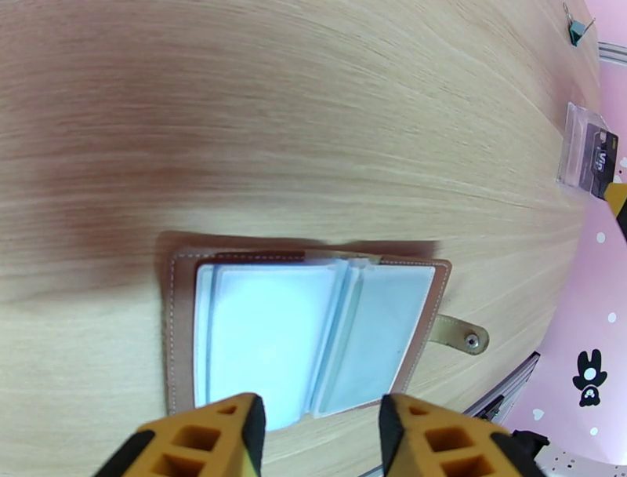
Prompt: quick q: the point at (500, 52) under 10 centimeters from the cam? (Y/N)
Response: N

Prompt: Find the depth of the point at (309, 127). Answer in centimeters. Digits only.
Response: 12

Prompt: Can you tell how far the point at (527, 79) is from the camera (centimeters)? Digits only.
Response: 20

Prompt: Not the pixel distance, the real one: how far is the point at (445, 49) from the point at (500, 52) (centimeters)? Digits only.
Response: 7

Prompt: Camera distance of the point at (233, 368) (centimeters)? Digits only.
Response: 13

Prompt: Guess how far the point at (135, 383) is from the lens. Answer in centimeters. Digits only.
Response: 12

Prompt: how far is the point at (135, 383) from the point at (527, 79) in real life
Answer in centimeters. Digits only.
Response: 34

